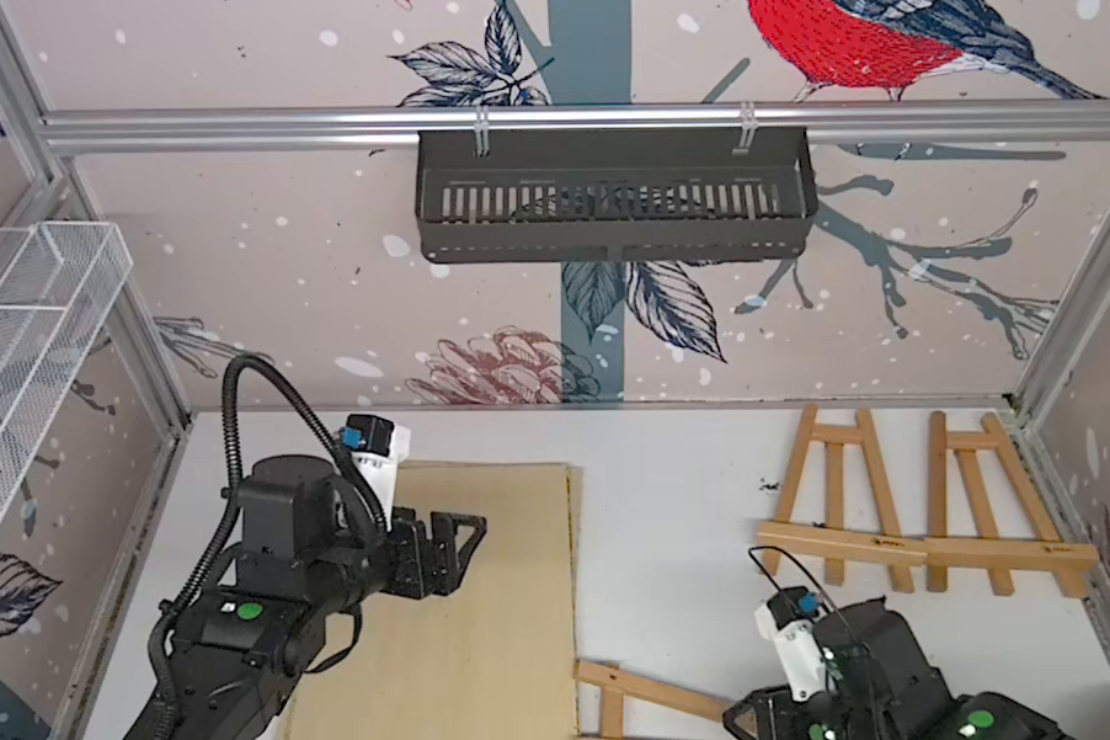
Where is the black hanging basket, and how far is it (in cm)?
(746, 195), 95.3 cm
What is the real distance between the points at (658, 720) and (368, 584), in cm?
38.7
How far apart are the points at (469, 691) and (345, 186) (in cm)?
58.8
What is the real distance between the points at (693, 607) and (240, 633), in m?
0.578
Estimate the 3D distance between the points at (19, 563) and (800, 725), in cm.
80.5
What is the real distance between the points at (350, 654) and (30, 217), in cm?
60.6
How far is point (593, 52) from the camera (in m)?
0.921
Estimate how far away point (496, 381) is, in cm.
124.4
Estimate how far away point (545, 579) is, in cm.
102.7
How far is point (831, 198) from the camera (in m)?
1.041
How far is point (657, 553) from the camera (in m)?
1.069
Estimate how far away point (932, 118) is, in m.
0.926
